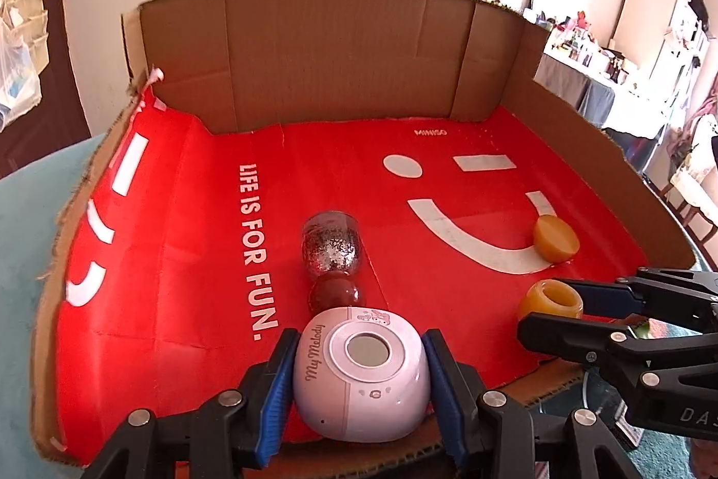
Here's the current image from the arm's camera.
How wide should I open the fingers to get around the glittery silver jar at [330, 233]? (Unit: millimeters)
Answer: 29mm
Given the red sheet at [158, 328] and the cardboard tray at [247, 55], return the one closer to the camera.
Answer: The red sheet
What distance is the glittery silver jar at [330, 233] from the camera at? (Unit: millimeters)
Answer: 151mm
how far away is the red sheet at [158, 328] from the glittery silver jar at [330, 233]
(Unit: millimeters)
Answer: 94mm
